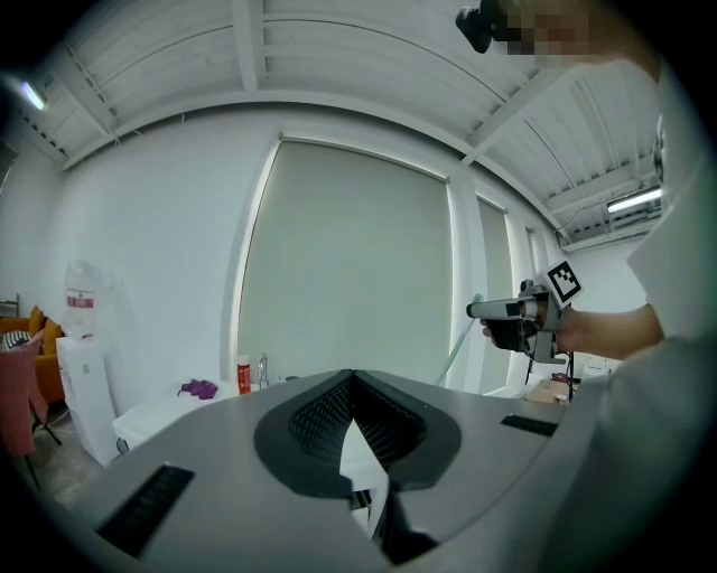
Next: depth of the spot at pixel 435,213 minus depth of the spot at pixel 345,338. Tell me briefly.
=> My estimate is 293 mm.
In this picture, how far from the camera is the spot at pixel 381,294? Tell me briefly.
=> Close to 1108 mm.
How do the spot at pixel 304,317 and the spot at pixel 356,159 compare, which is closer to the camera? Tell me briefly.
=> That would be the spot at pixel 304,317.
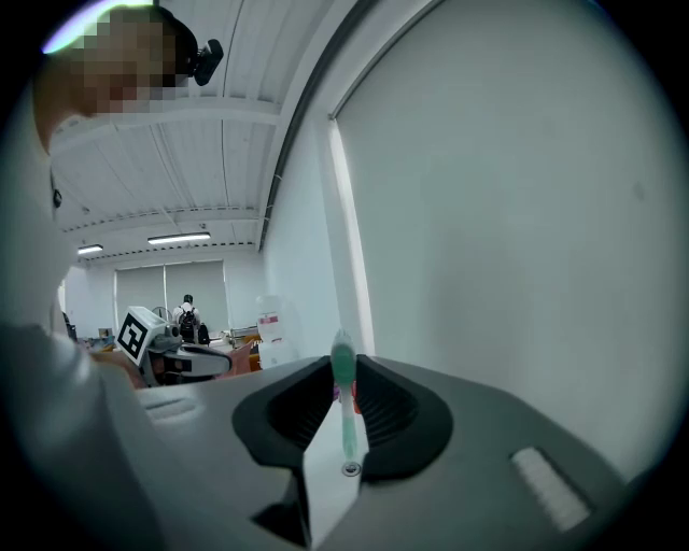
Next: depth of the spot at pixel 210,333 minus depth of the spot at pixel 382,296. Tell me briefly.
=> My estimate is 2866 mm.
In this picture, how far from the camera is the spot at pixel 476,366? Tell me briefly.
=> Close to 390 mm.
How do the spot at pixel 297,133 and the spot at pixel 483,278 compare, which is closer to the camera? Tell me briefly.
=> That would be the spot at pixel 483,278.
